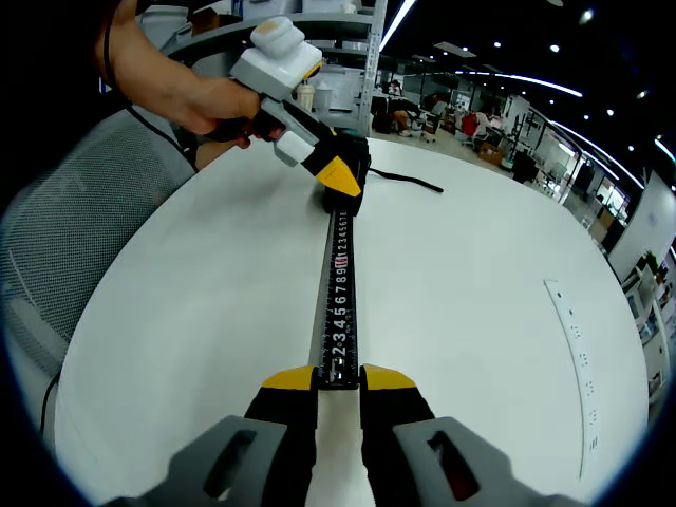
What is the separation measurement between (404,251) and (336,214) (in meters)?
0.08

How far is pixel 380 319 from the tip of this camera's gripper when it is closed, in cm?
5.3

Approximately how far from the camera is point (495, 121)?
3.32 metres

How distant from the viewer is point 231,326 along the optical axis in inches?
5.87

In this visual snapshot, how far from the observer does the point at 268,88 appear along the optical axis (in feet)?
0.46

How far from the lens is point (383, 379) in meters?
0.09

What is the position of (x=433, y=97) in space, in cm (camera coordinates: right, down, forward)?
(199.0, -351.2, 357.6)

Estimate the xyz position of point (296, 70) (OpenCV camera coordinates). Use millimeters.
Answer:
(-38, -160, 134)

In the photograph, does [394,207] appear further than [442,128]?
No

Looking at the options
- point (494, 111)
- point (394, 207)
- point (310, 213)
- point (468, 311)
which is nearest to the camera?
point (468, 311)

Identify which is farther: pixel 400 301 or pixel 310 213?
pixel 310 213

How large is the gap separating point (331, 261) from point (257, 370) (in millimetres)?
103

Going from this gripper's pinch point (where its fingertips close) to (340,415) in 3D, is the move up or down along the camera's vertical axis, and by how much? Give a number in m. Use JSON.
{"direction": "down", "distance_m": 0.035}

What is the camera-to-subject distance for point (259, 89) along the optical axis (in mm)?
139

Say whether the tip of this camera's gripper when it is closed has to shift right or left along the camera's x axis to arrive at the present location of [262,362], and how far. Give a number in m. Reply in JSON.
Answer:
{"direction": "left", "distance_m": 0.058}

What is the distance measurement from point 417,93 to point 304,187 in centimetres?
559.9

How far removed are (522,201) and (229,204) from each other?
623 millimetres

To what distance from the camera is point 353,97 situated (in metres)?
0.94

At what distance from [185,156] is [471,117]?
526.9 cm

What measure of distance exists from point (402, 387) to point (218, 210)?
272 mm

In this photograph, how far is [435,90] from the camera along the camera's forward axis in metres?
3.88

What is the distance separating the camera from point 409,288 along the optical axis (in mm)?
192

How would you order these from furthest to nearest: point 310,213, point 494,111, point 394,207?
point 494,111, point 394,207, point 310,213

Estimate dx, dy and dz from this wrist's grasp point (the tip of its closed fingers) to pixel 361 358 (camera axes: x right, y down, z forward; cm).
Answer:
(1.0, 0.7, 1.9)

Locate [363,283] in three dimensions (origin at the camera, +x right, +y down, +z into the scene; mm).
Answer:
(19, 20, 192)

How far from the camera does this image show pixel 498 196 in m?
0.38
